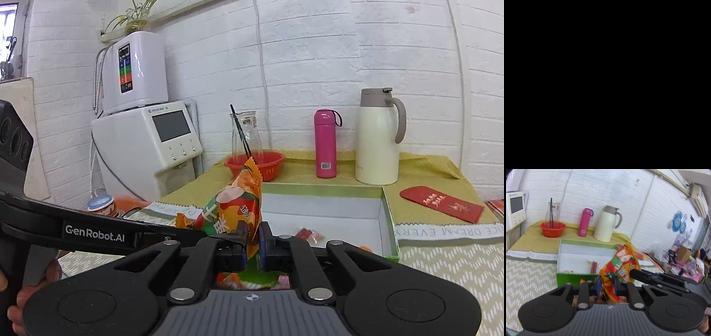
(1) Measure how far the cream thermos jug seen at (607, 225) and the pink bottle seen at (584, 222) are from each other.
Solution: 15.9 cm.
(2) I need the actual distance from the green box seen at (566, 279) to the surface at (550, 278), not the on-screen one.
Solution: 8.4 cm.
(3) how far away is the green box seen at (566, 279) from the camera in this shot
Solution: 22.9 cm.
